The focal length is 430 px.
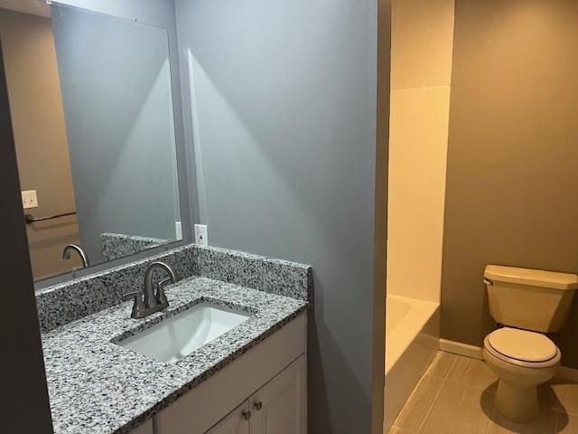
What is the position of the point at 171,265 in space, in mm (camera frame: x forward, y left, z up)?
(1879, 510, -209)

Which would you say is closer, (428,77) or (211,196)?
(211,196)

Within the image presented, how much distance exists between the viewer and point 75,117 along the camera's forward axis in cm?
160

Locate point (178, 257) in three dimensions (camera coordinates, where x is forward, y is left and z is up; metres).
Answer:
(1.91, 0.49, -0.18)

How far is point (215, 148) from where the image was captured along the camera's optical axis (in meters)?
1.84

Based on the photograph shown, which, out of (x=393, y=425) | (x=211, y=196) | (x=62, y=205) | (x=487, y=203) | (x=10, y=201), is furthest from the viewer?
(x=487, y=203)

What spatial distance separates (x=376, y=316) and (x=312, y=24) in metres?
1.08

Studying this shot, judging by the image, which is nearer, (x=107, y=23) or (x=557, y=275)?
(x=107, y=23)

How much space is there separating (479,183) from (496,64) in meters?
0.71

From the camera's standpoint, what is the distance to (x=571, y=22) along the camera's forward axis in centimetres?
234

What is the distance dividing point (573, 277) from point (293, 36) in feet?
6.92

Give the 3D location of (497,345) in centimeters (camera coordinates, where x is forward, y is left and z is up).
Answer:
(229, -110, -68)

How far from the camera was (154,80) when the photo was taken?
6.01 feet

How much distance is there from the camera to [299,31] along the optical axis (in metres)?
1.55

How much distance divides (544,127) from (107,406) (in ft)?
8.43

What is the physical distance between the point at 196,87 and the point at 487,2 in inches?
72.4

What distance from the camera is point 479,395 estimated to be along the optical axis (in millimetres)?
2527

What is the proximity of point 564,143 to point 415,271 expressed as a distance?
1193 millimetres

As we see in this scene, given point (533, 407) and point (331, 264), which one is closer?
point (331, 264)

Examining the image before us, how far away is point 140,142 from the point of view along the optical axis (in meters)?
1.83

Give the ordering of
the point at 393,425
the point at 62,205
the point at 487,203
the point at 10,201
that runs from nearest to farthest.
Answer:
the point at 10,201 < the point at 62,205 < the point at 393,425 < the point at 487,203

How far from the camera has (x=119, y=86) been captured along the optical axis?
174 centimetres

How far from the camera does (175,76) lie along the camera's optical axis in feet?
6.15
